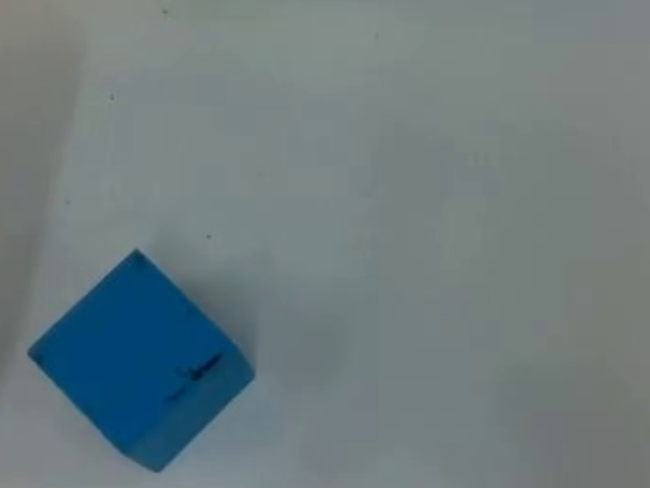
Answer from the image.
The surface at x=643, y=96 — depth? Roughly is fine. 45 centimetres
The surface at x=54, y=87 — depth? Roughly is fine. 47 centimetres
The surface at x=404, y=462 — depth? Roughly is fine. 41 centimetres
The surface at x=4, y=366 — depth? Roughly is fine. 43 centimetres
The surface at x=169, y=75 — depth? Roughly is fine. 47 centimetres
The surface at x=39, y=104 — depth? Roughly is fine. 47 centimetres
